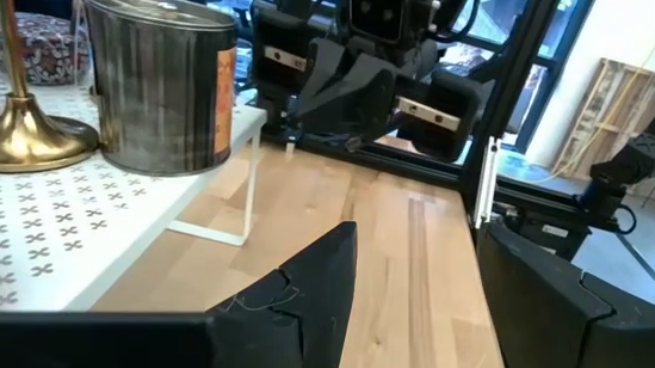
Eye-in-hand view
To place the orange label at the gold candle stick holder seen at (44, 142), the robot would have to move it horizontally to the left in the image.
The vertical direction in the picture that takes the gold candle stick holder seen at (44, 142) to the orange label is up.
